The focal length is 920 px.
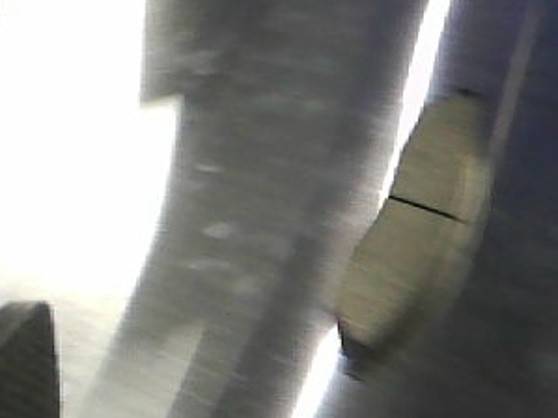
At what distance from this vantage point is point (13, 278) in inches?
14.34

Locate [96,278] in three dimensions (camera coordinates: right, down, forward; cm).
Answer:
(-6.7, 2.6, 35.6)

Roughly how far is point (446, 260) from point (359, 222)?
0.04 metres

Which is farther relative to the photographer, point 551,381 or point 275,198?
point 275,198

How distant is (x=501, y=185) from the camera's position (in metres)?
0.34

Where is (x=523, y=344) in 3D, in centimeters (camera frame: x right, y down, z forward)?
(8.2, 4.6, 30.8)

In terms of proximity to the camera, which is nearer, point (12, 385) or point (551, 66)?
point (12, 385)

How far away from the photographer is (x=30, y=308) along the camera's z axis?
116mm

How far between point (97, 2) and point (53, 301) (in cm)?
14.3

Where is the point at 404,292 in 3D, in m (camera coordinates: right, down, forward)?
(0.042, 0.028, 0.312)

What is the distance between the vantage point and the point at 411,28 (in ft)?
1.24

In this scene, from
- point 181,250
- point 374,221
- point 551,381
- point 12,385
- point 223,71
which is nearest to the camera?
point 12,385

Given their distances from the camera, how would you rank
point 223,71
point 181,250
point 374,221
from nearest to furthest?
1. point 374,221
2. point 181,250
3. point 223,71

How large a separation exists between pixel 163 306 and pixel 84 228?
0.05m

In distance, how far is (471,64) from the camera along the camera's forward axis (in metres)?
0.36

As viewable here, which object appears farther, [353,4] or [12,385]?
[353,4]

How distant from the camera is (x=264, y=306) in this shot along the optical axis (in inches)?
13.20

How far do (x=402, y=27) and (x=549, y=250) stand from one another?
0.384 feet

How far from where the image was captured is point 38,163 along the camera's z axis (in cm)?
38.7

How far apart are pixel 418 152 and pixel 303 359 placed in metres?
0.09

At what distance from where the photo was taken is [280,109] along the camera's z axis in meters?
0.37

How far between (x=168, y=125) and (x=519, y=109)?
0.464 ft

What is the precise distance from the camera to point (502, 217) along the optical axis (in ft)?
1.08
